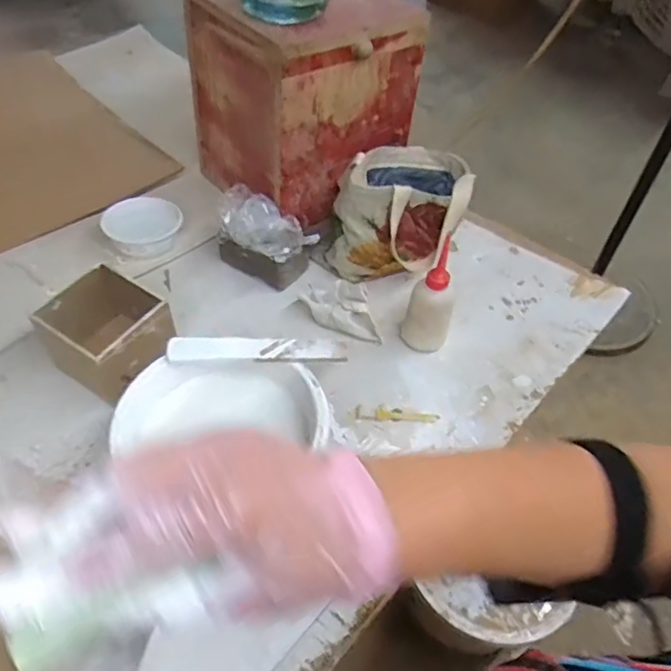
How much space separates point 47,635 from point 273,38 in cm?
69.0

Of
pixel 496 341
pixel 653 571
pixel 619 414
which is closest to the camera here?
pixel 653 571

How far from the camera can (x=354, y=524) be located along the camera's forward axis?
0.795 feet

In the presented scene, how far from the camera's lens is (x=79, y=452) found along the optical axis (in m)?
0.692

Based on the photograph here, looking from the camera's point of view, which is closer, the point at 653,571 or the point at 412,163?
the point at 653,571

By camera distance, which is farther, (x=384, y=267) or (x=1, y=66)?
(x=1, y=66)

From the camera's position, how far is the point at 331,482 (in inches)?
9.70

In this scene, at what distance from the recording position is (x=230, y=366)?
0.682 metres

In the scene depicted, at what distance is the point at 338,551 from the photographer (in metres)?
0.236

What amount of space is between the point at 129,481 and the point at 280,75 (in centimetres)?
63.7

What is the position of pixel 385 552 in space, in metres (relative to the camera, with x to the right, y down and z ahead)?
(0.021, 0.090, 0.245)

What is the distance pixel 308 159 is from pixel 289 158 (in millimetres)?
36

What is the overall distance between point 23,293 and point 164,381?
12.66 inches

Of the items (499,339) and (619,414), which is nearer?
(499,339)

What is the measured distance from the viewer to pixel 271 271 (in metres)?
0.850

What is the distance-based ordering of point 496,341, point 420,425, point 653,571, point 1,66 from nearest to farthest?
point 653,571 < point 420,425 < point 496,341 < point 1,66

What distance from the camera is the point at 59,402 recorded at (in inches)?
30.57

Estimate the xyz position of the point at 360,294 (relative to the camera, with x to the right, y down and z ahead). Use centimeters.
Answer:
(3.3, -5.6, 80.1)

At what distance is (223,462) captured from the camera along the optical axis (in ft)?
0.753

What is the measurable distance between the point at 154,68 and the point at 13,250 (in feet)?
2.225

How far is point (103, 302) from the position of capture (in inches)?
28.86

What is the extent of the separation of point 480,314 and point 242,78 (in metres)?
0.462

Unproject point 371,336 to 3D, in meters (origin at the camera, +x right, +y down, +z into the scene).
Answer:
(0.048, 0.002, 0.802)
